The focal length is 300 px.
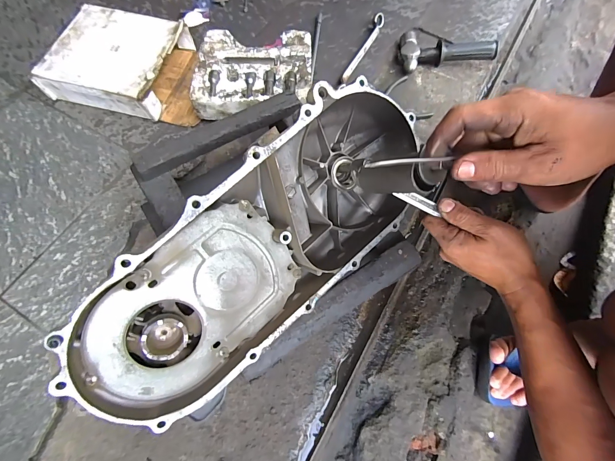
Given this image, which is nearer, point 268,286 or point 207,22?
point 268,286

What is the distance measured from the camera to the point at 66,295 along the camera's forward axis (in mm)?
451

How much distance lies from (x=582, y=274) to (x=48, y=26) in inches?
47.90

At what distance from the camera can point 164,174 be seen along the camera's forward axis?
396 mm

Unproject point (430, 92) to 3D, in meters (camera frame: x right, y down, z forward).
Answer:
(0.260, -0.291, 0.629)

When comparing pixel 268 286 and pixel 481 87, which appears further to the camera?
pixel 481 87

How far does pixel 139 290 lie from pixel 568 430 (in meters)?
0.391

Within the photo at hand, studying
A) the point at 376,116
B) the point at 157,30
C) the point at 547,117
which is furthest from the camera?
the point at 157,30

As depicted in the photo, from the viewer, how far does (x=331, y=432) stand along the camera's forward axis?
420mm

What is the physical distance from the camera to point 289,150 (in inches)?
11.74

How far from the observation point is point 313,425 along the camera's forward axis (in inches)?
16.52

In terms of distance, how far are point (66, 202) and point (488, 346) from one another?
2.435 ft

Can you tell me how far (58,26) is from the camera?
0.655m

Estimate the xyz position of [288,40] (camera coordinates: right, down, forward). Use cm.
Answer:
(-3.7, -38.0, 59.7)

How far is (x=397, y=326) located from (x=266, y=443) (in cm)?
25.1

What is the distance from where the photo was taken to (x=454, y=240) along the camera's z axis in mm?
333

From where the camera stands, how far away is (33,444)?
0.384 metres

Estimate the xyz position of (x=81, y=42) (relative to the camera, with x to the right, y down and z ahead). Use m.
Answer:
(-0.433, -0.361, 0.572)

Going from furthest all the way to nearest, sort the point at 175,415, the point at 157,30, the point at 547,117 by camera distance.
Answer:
the point at 157,30, the point at 175,415, the point at 547,117

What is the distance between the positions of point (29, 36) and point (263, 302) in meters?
0.837

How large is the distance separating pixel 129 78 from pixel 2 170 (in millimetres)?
278

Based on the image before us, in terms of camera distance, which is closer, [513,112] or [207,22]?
[513,112]

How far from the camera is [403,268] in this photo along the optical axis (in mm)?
349
